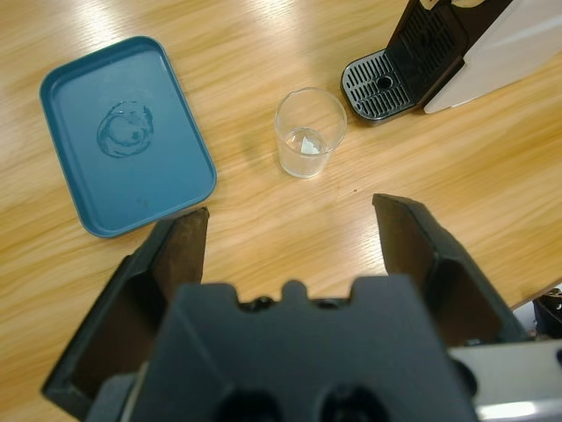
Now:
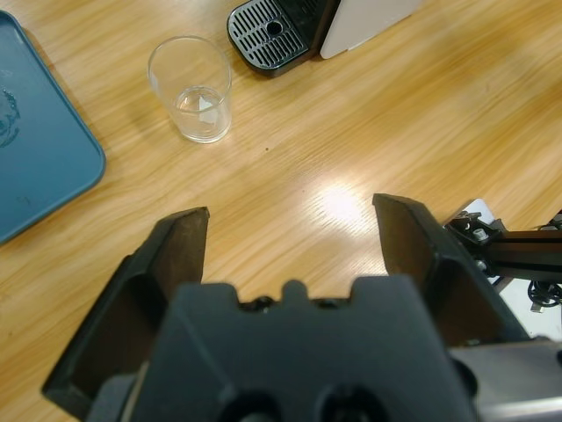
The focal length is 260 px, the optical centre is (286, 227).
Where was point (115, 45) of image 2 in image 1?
[241, 83]
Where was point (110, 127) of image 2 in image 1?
[224, 153]
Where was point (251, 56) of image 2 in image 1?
[358, 106]
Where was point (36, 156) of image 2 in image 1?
[160, 167]
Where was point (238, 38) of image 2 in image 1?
[349, 89]
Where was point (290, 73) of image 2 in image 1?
[390, 123]
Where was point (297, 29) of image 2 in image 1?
[406, 85]
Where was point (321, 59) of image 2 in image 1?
[424, 113]
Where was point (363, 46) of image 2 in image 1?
[467, 104]
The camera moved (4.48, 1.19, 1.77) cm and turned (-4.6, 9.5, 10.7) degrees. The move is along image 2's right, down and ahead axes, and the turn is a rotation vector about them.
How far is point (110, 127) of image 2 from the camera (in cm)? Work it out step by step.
In image 1: (224, 153)
Lens distortion: small
Without the rotation = (224, 153) rotated by (4.6, -9.5, -10.7) degrees = (158, 143)
Parallax in x = 158 - 110 = 48 px
Pixels from centre = 158 - 286 = -128 px
Depth = (focal length · move right - pixels from centre · move ahead) / parallax = (260 · 4.48 - (-128) · 1.77) / 48 = (1164.8 - (-226.56)) / 48 = 1391.36 / 48 = 29.0 cm
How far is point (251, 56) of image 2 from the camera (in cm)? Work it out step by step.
In image 1: (358, 106)
Lens distortion: small
Without the rotation = (358, 106) rotated by (4.6, -9.5, -10.7) degrees = (290, 75)
Parallax in x = 290 - 251 = 39 px
Pixels from centre = 290 - 286 = 4 px
Depth = (focal length · move right - pixels from centre · move ahead) / parallax = (260 · 4.48 - 4 · 1.77) / 39 = (1164.8 - 7.08) / 39 = 1157.72 / 39 = 29.7 cm
